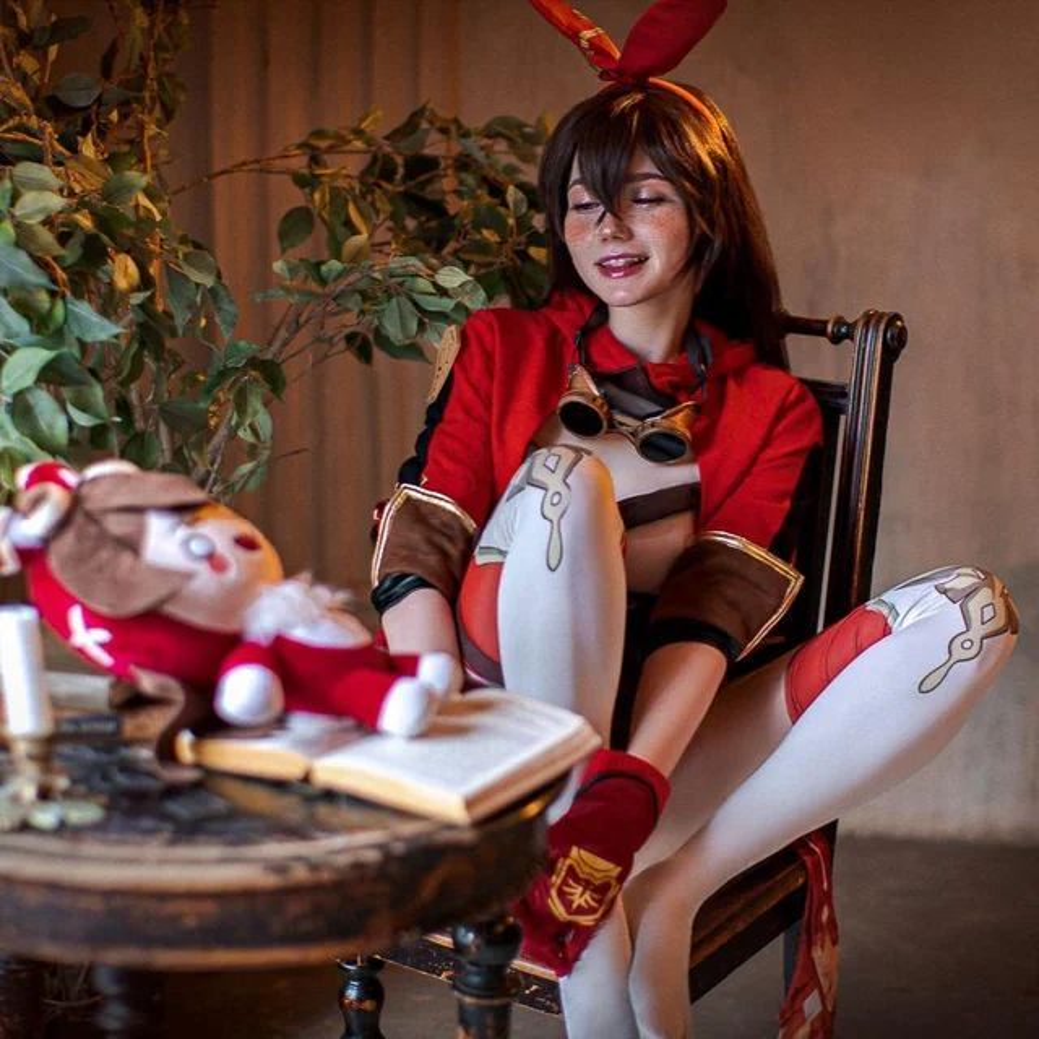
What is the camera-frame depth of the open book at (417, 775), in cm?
158.3
